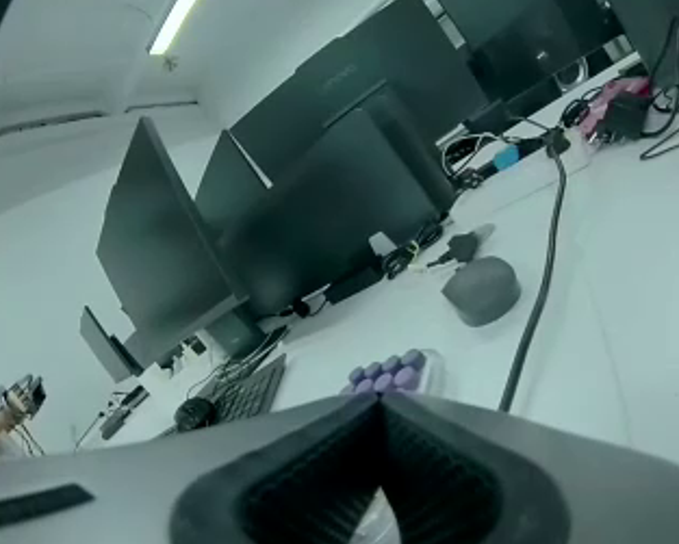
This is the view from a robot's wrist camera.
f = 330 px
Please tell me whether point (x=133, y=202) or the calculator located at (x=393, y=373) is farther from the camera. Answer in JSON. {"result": "point (x=133, y=202)"}
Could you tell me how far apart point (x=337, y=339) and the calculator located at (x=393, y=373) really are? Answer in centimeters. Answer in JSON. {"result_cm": 22.2}
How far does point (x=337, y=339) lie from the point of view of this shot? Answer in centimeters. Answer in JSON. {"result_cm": 45.9}
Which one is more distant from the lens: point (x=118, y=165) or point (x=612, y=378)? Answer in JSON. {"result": "point (x=118, y=165)"}
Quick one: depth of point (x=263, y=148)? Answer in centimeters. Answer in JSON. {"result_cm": 73.2}
